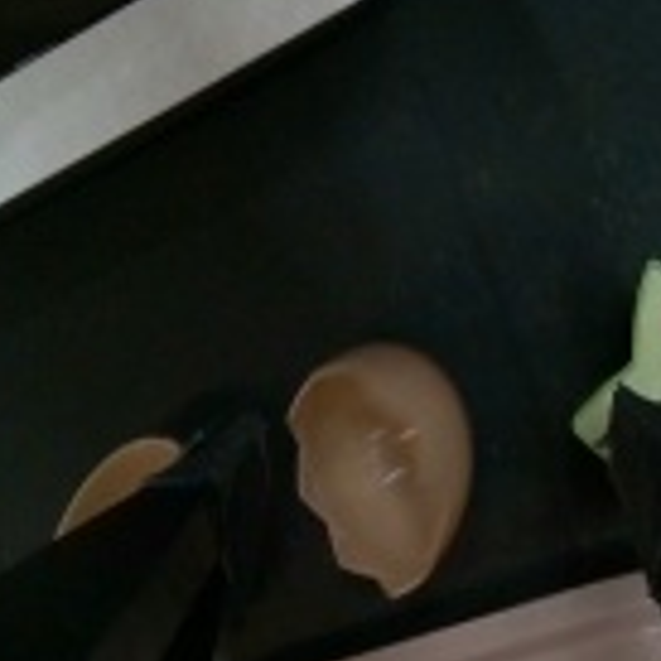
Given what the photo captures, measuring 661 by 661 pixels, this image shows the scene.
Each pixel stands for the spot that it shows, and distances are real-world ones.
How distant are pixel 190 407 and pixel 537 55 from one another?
10.8 cm

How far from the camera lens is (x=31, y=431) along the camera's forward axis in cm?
20.4

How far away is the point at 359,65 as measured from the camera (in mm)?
189

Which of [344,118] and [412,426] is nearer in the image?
[412,426]

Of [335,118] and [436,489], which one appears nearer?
[436,489]

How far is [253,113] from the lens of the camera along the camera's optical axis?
195mm

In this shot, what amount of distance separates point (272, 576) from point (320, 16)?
0.100 m

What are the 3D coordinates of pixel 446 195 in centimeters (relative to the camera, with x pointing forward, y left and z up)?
(18.3, -2.8, 2.5)

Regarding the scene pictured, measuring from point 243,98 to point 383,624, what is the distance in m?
0.104

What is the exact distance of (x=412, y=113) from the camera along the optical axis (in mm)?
186

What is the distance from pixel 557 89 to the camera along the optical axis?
0.179 meters

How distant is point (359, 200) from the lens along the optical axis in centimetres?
18.8

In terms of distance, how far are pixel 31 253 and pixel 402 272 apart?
9.8 centimetres

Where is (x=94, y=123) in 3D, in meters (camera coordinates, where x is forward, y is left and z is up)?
(0.172, 0.051, 0.034)

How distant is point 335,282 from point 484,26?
2.34 inches

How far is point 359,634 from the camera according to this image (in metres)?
0.183

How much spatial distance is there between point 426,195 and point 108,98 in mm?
74

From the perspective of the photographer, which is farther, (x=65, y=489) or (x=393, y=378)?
(x=65, y=489)

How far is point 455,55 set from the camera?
0.605ft

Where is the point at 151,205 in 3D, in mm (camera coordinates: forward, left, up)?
(199, 45, 24)

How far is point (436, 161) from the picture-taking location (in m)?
0.184
